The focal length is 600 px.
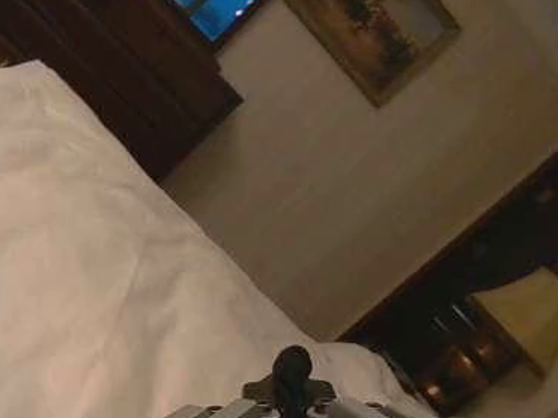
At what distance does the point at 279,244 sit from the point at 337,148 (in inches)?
25.50

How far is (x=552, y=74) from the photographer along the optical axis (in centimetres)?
341.5

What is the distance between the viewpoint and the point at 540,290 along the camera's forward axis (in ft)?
7.54

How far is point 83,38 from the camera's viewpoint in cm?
259.5

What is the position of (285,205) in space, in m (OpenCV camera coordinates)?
(0.032, -0.017, 3.435)

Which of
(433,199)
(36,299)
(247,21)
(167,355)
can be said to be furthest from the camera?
(433,199)

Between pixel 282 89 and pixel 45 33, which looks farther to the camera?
pixel 282 89

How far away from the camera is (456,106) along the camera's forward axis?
11.145 feet

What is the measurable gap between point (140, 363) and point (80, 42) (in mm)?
2232

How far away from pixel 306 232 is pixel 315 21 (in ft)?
3.79

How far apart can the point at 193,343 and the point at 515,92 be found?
3.06 metres

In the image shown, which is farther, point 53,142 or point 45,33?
point 45,33

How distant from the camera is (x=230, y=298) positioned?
1.16 metres

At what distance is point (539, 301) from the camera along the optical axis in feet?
7.46

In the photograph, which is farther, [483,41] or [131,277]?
[483,41]

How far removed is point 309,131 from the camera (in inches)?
131.32

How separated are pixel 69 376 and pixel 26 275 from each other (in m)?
0.14

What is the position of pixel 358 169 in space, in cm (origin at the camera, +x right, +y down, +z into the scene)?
(45.0, -22.1, 343.2)

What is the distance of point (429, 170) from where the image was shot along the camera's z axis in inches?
137.10

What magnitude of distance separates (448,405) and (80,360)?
6.967 feet

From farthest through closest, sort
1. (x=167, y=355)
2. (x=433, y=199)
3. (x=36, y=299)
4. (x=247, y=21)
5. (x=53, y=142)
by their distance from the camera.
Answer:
(x=433, y=199), (x=247, y=21), (x=53, y=142), (x=167, y=355), (x=36, y=299)

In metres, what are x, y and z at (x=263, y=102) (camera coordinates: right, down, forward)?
(-0.084, -0.567, 3.262)

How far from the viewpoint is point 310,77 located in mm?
3254
